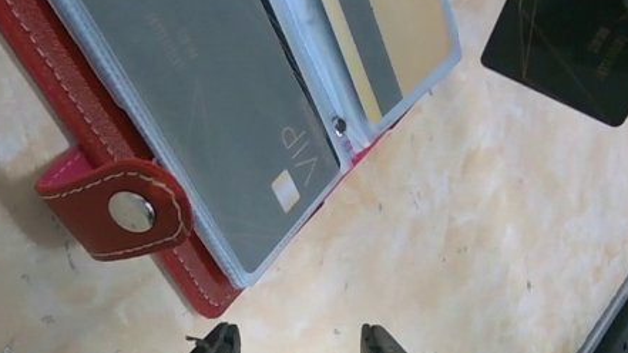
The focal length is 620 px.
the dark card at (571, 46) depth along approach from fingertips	10.4cm.
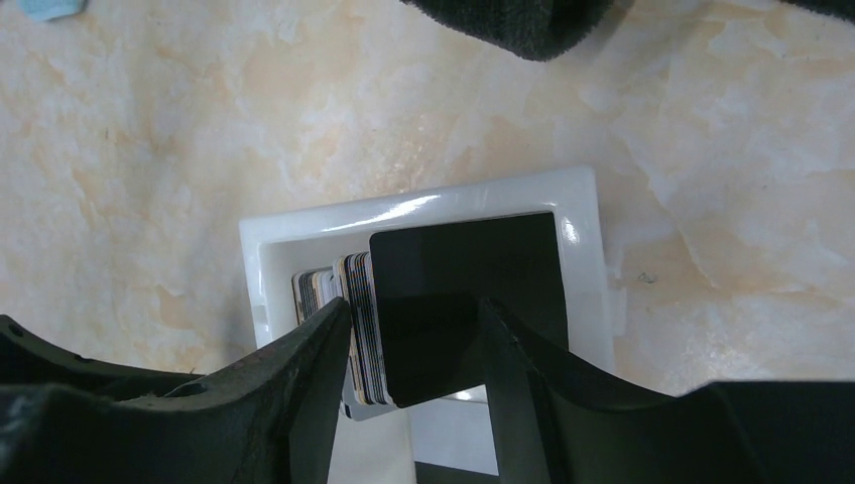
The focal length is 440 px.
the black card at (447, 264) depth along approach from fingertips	0.8cm.
